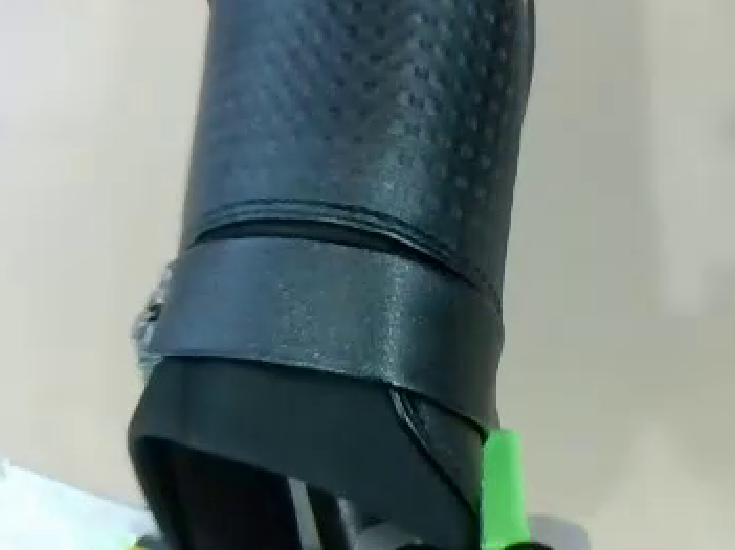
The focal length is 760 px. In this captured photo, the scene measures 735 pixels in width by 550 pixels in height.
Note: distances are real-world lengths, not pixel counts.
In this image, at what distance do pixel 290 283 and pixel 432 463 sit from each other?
1.37 inches

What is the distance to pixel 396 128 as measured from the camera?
0.122 m

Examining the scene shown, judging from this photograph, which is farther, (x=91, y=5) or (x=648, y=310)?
(x=91, y=5)

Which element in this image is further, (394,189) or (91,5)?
(91,5)

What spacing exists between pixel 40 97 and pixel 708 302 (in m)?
0.367

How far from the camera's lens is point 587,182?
29.2 centimetres

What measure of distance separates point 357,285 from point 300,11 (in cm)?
5.2

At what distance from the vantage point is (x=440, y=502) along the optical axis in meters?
0.111

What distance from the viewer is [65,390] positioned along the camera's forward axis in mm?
430

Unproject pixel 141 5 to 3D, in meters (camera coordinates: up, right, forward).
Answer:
(0.139, -0.121, 0.368)

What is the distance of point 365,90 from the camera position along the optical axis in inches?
4.86

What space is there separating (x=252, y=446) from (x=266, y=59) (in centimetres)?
6.6

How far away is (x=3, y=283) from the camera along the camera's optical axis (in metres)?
0.440

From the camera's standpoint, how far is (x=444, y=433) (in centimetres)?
11.6

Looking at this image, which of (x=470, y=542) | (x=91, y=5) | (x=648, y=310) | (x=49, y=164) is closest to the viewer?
(x=470, y=542)

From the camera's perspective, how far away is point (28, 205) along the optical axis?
0.421m

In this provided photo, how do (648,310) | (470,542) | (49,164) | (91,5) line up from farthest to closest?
1. (49,164)
2. (91,5)
3. (648,310)
4. (470,542)

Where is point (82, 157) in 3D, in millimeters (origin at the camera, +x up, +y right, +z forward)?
(63, -158, 397)

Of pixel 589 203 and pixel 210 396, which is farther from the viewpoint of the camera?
pixel 589 203

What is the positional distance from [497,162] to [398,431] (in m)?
0.052

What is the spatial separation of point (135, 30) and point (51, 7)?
71 mm

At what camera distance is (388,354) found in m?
0.113

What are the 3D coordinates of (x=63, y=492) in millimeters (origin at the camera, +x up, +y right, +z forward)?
(-196, -279, 636)
